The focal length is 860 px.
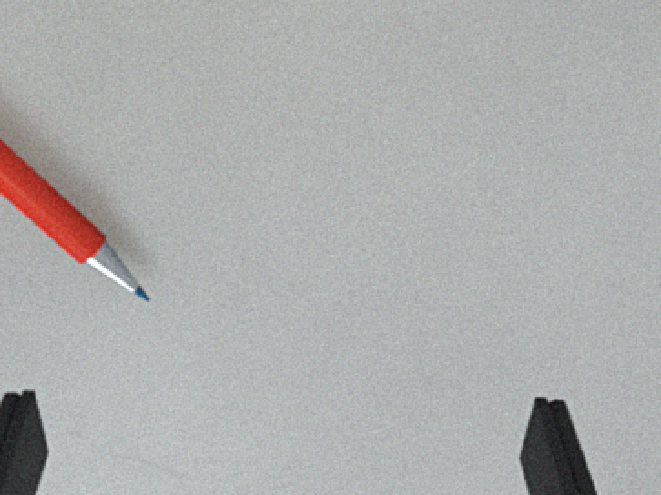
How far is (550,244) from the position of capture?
0.20 metres

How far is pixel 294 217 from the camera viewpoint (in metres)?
0.20

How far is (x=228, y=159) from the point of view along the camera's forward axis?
188 mm

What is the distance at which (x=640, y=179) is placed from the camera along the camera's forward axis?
19.4cm

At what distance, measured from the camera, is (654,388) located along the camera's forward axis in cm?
22.9

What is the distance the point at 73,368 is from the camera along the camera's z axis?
220mm

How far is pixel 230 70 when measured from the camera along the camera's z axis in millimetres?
177

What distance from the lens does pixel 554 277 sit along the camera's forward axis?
0.21 m

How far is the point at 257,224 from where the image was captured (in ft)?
0.65

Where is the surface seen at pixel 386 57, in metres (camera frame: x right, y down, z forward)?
(0.011, -0.039, 0.176)
